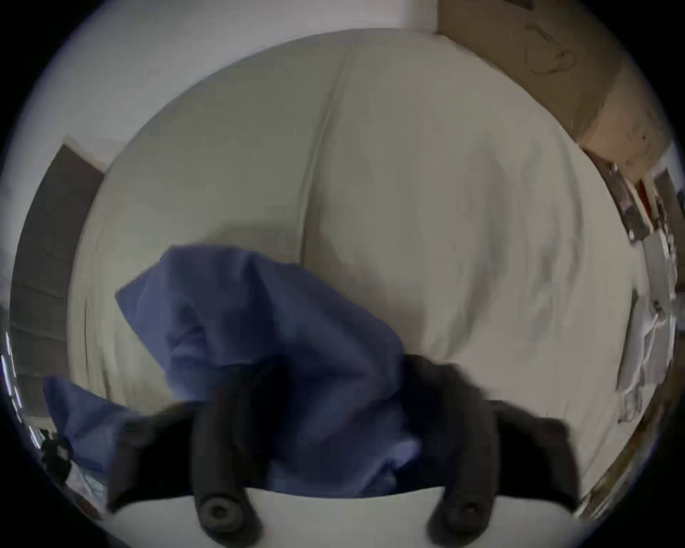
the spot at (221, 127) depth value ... 136 millimetres.
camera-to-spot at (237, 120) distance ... 134 millimetres.
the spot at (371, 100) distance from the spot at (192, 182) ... 157 millimetres.
